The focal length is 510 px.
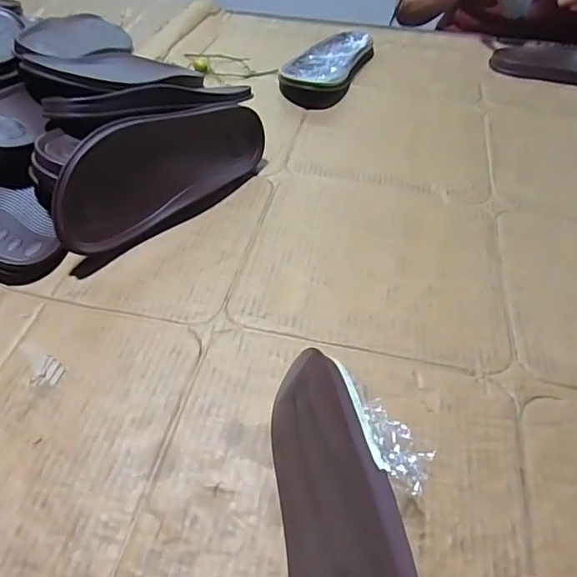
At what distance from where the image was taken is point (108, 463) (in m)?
0.336

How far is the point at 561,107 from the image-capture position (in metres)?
0.739

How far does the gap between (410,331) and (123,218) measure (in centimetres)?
27.5

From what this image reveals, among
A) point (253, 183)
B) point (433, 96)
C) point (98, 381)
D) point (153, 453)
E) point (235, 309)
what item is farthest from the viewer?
point (433, 96)

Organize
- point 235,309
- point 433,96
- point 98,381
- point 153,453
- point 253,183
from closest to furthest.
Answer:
point 153,453, point 98,381, point 235,309, point 253,183, point 433,96

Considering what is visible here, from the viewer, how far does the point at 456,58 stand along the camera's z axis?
2.725 ft

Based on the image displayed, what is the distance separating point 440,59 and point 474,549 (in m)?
0.758

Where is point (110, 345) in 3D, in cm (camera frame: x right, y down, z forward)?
(-13.9, 4.5, 40.0)

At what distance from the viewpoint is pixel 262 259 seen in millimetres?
480

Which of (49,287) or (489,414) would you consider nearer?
(489,414)

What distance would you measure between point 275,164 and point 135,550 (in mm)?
435

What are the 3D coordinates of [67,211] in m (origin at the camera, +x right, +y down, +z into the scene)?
(-0.185, -0.065, 0.428)

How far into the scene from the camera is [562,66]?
0.837 m

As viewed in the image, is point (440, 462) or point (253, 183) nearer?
point (440, 462)

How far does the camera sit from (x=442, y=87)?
2.526 feet

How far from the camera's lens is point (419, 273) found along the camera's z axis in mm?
478

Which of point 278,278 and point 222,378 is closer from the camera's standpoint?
point 222,378

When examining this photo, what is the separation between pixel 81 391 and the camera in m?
0.373

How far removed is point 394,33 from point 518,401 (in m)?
0.738

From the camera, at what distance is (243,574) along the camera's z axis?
292 mm

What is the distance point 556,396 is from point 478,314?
9.0 cm

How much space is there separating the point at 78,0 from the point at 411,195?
710mm

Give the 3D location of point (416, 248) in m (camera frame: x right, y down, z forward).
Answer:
(0.126, -0.039, 0.504)
